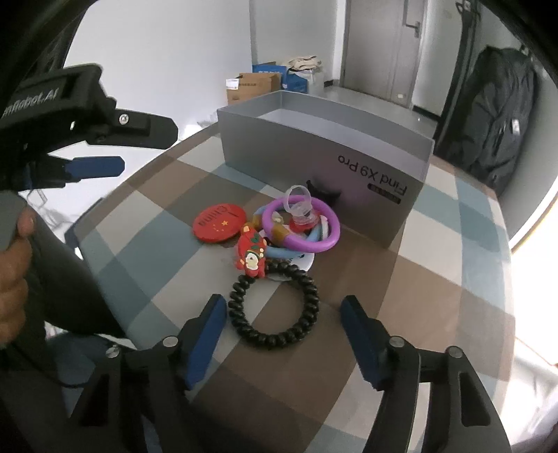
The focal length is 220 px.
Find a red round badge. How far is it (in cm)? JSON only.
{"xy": [218, 222], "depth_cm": 15.5}
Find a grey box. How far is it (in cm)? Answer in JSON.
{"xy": [285, 139], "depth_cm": 14.4}
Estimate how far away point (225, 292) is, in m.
0.129
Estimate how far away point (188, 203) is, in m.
0.179
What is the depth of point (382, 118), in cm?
16.8
